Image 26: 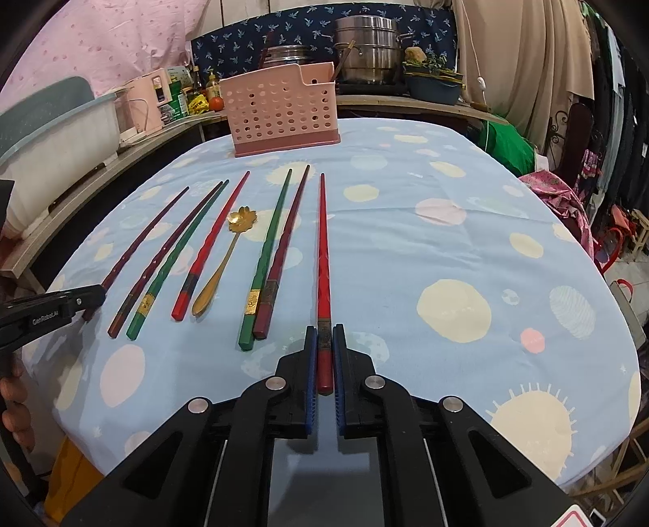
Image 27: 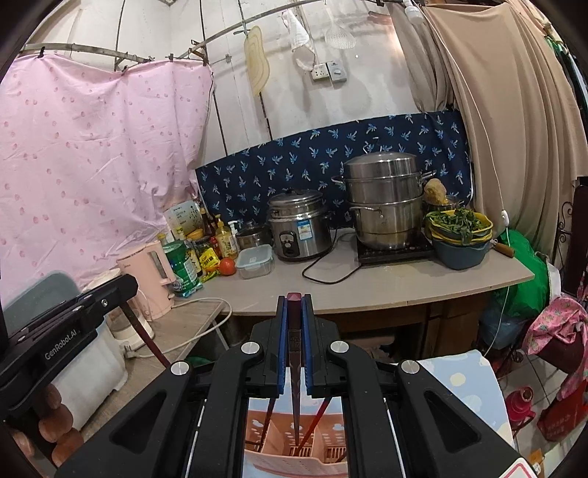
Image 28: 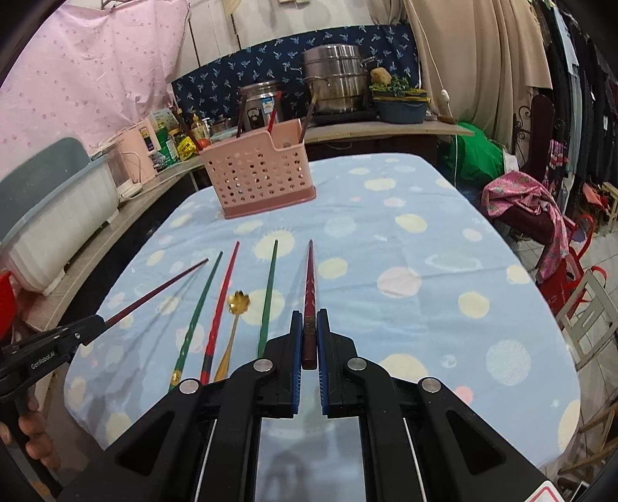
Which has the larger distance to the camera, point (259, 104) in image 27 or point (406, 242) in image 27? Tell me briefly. The more distant is point (259, 104) in image 27.
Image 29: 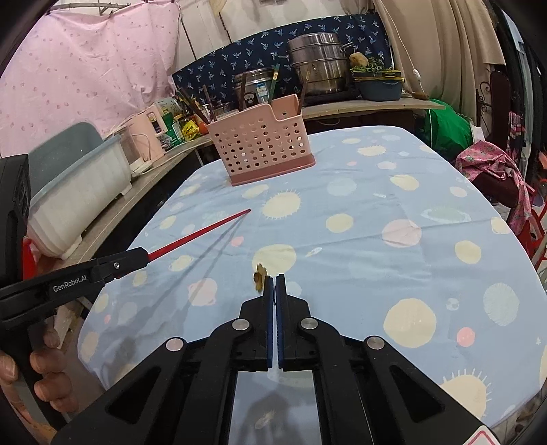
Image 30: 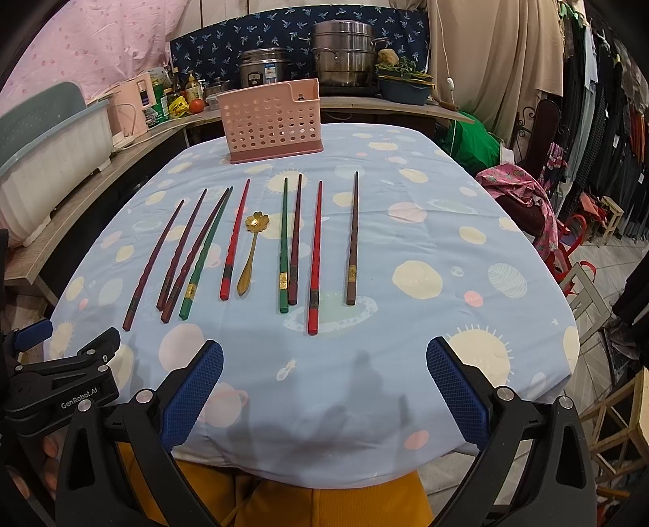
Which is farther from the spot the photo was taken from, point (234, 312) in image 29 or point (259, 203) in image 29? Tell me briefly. Point (259, 203) in image 29 is further.
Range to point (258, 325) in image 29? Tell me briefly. The camera is 0.080 metres from point (258, 325) in image 29.
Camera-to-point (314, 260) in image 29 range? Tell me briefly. It's 0.225 metres away.
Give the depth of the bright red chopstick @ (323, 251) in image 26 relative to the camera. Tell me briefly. Depth: 0.178 metres.
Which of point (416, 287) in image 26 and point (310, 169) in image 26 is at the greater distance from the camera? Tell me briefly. The more distant is point (310, 169) in image 26.
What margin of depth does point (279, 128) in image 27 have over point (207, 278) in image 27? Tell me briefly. 0.165 metres, approximately.
